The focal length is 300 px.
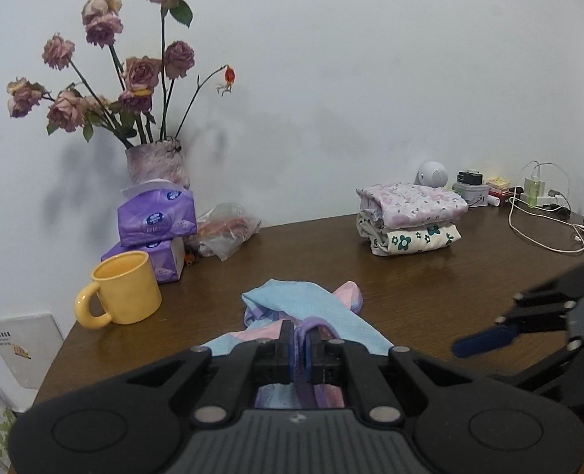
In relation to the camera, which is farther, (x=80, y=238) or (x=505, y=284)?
(x=80, y=238)

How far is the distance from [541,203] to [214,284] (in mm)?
1009

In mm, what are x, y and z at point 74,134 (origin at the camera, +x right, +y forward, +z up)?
(-542, 560, 265)

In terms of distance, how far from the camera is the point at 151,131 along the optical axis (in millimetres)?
509

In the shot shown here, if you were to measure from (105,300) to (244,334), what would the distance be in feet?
0.70

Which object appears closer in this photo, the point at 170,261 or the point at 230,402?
the point at 230,402

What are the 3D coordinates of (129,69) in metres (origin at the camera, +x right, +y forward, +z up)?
(-0.267, 0.377, 0.280)

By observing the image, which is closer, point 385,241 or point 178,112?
point 385,241

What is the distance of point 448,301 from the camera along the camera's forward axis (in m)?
0.35

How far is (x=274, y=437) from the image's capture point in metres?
0.05

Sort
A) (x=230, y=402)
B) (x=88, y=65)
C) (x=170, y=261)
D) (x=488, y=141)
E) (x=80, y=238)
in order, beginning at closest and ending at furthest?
(x=230, y=402) → (x=170, y=261) → (x=88, y=65) → (x=80, y=238) → (x=488, y=141)

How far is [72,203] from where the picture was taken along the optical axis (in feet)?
1.99

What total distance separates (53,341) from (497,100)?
166.1 centimetres

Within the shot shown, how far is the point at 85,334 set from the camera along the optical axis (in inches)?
13.37

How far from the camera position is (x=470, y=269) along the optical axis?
42.3 centimetres

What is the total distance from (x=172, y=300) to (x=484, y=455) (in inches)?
17.55

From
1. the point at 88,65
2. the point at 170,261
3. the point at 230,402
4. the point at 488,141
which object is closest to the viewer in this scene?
the point at 230,402

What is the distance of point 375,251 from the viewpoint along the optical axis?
50.4 centimetres

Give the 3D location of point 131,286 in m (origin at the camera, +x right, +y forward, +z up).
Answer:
(-0.217, 0.356, -0.064)

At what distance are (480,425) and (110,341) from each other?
16.26 inches

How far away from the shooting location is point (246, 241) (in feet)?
2.04

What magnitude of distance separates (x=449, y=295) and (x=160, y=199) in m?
0.47

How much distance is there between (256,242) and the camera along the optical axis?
24.35 inches
